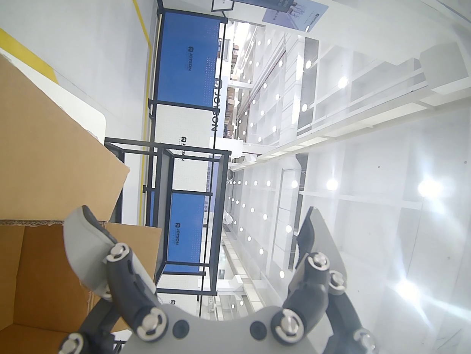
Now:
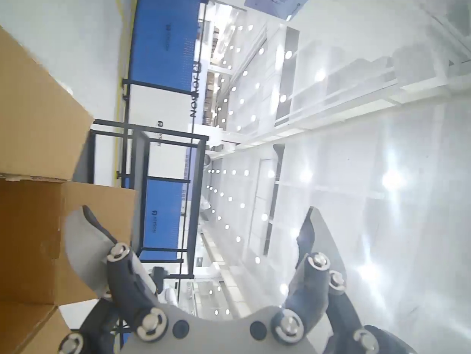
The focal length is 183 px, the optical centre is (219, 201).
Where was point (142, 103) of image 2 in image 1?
[167, 121]
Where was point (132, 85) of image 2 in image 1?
[157, 105]
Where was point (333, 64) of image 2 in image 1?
[356, 70]
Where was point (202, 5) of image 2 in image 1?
[221, 25]
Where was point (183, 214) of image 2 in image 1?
[206, 225]
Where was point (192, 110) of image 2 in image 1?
[214, 125]
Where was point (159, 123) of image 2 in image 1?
[183, 138]
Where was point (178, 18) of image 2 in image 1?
[199, 40]
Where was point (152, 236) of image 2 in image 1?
[175, 248]
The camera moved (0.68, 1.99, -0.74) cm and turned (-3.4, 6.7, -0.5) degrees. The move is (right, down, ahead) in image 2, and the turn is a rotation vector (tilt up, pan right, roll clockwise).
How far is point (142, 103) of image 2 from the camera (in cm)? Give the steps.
Match in image 1: (167, 121)
Lens distortion: small
With the camera's turn undone = (167, 121) rotated by (3.4, -6.7, 0.5) degrees = (142, 103)
Disparity in x = 142 − 142 = 0 px, too small to triangulate
Depth ≈ 276.3 cm
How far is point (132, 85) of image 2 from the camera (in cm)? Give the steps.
Match in image 1: (157, 105)
Lens distortion: small
With the camera's turn undone = (157, 105) rotated by (3.4, -6.7, 0.5) degrees = (130, 85)
Disparity in x = 130 − 132 = -2 px, too small to triangulate
Depth ≈ 266.5 cm
